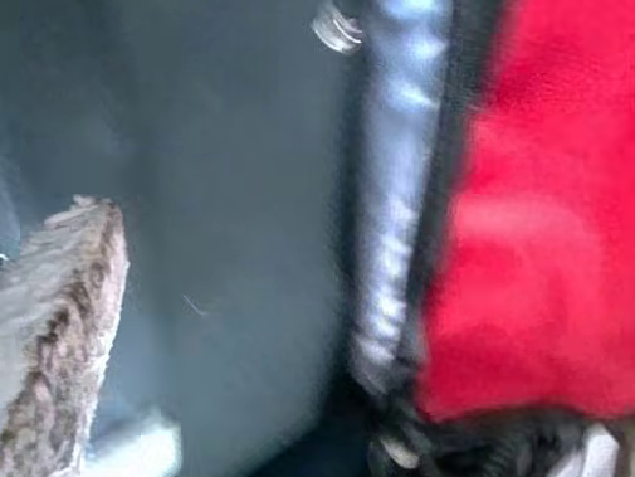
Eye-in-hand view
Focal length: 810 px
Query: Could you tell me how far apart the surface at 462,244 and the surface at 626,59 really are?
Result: 7.3 cm
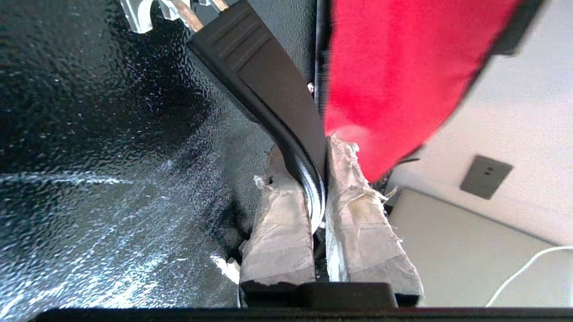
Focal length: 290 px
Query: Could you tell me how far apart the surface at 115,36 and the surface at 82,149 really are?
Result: 4.2 cm
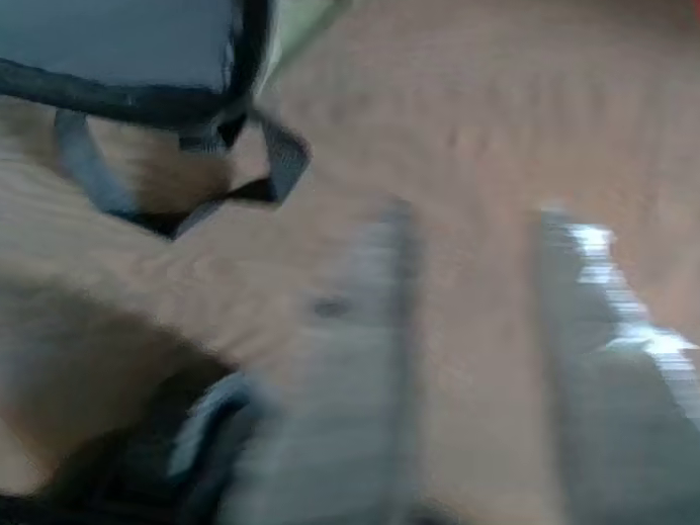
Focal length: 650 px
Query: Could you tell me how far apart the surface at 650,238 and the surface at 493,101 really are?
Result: 12.3 cm
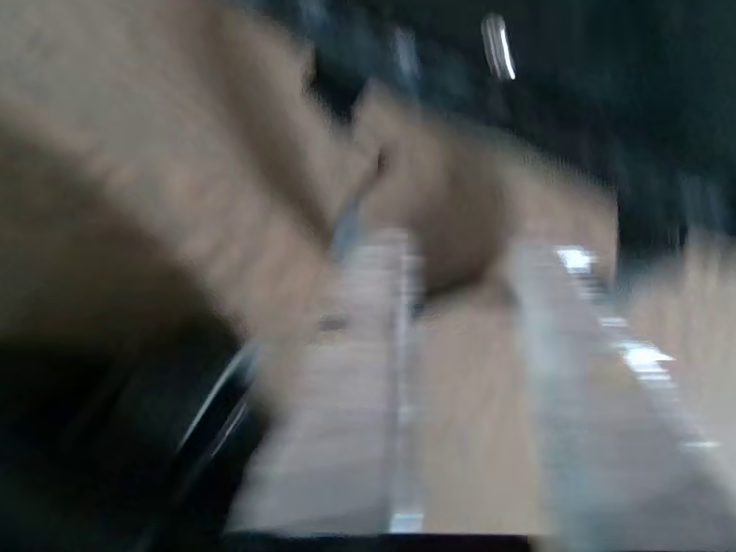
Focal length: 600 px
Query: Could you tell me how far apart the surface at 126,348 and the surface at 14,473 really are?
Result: 22.5 cm
